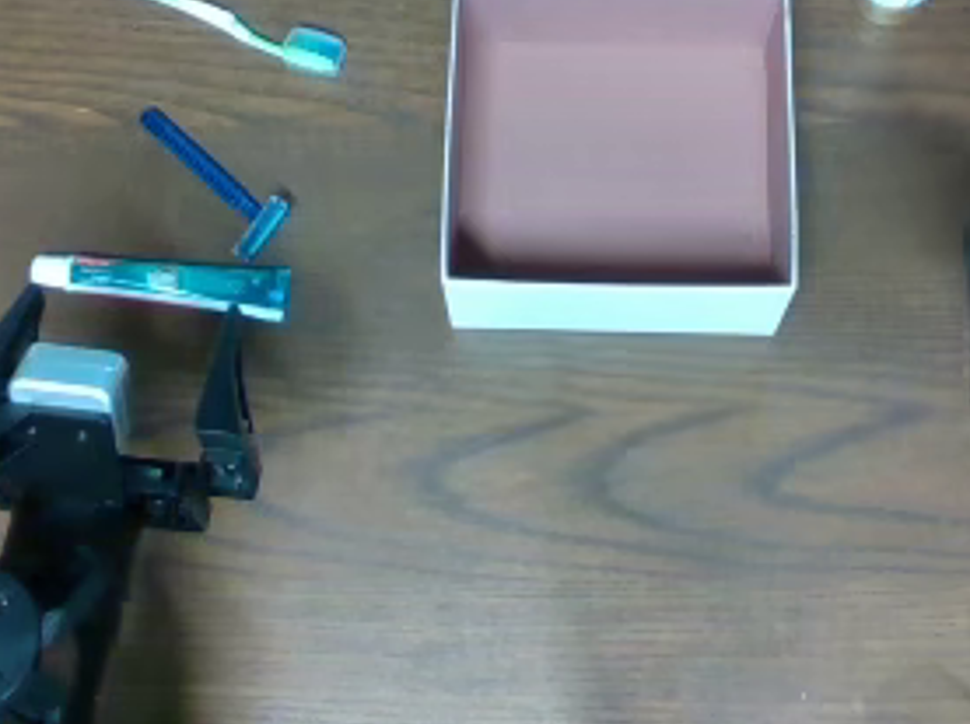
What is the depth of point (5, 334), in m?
0.726
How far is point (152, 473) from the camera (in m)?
0.695
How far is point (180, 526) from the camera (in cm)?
73.6
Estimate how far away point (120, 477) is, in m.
0.688
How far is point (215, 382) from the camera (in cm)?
71.6
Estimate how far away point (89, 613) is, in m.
0.675
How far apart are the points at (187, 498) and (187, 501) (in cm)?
0.3
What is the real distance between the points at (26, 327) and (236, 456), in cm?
12.7
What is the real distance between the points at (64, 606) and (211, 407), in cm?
10.3
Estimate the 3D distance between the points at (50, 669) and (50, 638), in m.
0.013
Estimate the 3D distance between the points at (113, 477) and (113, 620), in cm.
6.2
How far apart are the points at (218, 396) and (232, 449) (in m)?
0.024
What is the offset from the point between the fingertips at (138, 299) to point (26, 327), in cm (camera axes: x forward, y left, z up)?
-0.3, 5.2, -1.3
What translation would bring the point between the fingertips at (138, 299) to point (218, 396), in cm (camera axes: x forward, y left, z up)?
-4.7, -4.7, -4.1
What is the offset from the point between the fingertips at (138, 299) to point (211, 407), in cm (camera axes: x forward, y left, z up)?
-5.2, -4.5, -4.5
